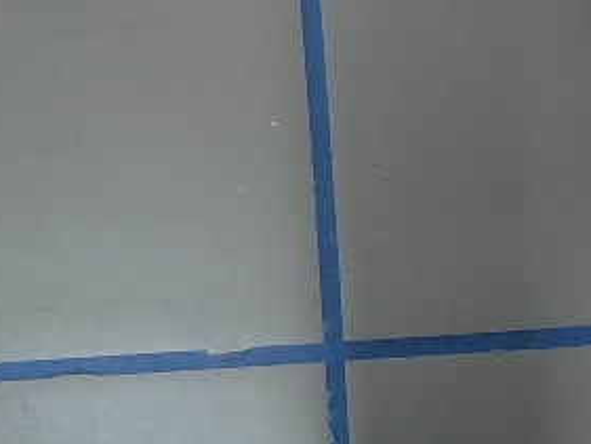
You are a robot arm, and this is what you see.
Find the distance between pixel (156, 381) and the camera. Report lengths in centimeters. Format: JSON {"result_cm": 48.8}
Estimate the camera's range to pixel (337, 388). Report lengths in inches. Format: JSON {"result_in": 19.2}
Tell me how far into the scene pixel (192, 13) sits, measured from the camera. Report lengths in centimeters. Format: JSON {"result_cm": 48.3}
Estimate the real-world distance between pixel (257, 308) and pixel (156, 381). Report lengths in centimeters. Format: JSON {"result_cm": 6.3}
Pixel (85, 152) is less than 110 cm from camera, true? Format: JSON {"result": true}
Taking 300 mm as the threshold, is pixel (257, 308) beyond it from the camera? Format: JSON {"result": true}
